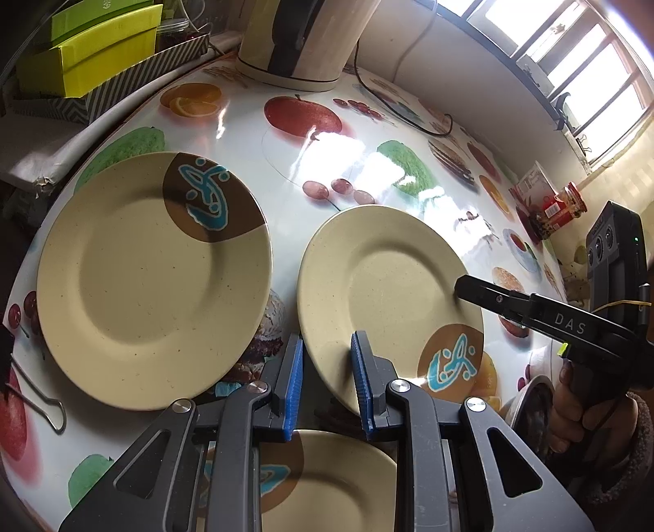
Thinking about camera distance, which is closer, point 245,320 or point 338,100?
point 245,320

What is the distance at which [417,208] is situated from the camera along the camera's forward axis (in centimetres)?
21.8

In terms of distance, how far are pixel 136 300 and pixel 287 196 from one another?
11.9cm

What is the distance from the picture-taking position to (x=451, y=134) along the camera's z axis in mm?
366

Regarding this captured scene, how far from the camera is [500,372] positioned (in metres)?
0.183

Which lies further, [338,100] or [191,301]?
[338,100]

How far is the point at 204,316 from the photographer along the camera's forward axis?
11.0cm

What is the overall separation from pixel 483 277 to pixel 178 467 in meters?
0.273

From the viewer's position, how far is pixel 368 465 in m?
0.105

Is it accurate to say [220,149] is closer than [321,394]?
No

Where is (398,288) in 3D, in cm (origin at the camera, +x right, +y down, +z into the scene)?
(4.7, 0.8, 15.8)

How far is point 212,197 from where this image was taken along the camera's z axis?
0.129 metres

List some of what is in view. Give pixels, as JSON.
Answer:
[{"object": "red-lidded jar", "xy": [560, 213]}, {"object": "binder clip", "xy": [44, 404]}, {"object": "metal bowl", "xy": [527, 404]}]

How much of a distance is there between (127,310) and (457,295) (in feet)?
0.695

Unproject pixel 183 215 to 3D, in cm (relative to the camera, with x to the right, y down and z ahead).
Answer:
(-8.1, -3.4, 12.5)

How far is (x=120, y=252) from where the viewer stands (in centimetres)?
10.5

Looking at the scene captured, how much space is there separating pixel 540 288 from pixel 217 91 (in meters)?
0.506

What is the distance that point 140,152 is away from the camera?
13.6 centimetres
